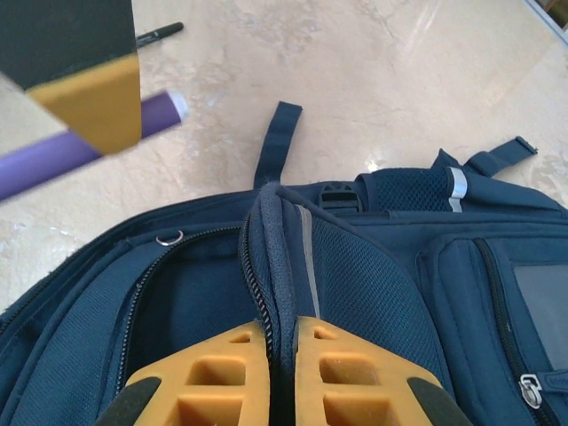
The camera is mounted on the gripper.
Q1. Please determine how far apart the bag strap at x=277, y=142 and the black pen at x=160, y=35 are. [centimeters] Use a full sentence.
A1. The bag strap at x=277, y=142 and the black pen at x=160, y=35 sit about 19.7 cm from each other.

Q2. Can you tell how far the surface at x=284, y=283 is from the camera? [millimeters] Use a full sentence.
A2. From the viewpoint of this photo, the surface at x=284, y=283 is 90 mm away.

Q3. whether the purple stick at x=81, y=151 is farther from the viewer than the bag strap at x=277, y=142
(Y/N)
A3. N

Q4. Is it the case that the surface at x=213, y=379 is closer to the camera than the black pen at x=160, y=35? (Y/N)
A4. Y

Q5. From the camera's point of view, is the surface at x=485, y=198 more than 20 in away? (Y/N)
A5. N

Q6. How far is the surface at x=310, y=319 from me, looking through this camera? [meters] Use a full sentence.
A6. Along the camera's viewing axis, the surface at x=310, y=319 is 0.090 m out.

